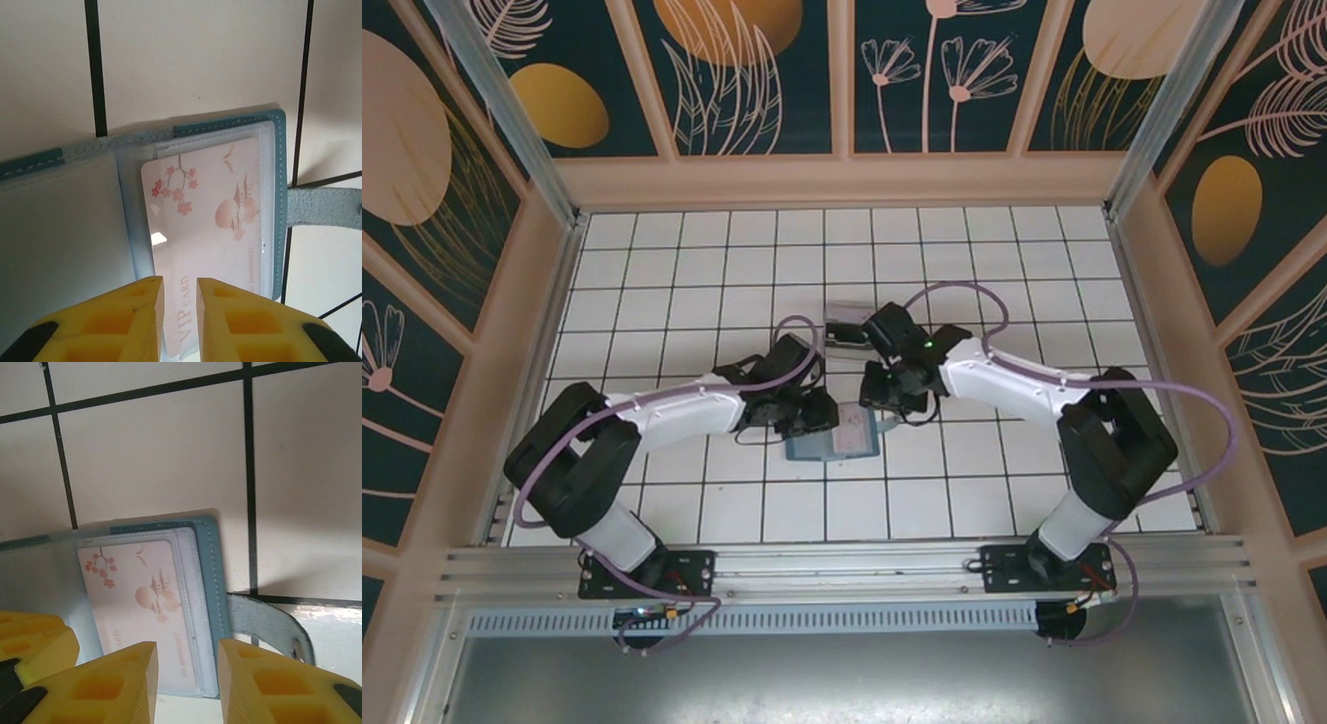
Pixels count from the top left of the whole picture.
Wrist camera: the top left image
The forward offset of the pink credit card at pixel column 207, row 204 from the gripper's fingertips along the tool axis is 0.04m.
